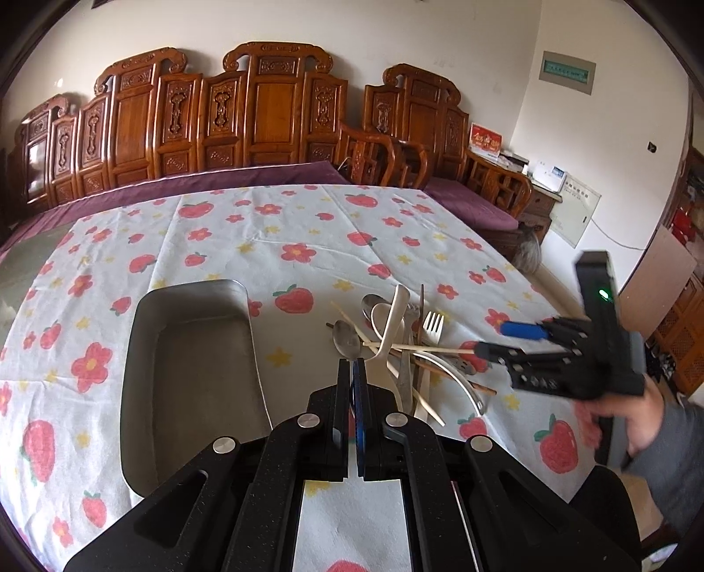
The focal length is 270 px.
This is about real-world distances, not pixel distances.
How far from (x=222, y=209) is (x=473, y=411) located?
21.77 inches

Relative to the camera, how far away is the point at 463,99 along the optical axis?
1249 millimetres

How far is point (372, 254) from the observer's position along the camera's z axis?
17.31 inches

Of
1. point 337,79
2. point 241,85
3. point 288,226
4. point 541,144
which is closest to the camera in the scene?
point 288,226

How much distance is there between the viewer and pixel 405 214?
602 millimetres

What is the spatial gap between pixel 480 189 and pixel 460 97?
60.6 centimetres

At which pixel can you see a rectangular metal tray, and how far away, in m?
[145,352], 0.210 m

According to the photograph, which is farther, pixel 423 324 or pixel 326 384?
pixel 423 324

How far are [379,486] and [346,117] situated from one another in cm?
144.7

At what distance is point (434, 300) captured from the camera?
1.253ft

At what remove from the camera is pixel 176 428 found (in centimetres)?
18.4

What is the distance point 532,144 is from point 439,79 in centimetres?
85.8

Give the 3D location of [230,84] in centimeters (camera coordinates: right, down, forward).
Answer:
(-54.5, -96.7, 84.0)

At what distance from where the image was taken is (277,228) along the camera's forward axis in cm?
45.8

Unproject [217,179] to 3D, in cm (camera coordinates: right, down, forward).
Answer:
(-53.1, -47.4, 90.3)

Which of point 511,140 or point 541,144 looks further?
point 511,140

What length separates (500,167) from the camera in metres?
1.17

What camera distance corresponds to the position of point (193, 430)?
0.620 ft
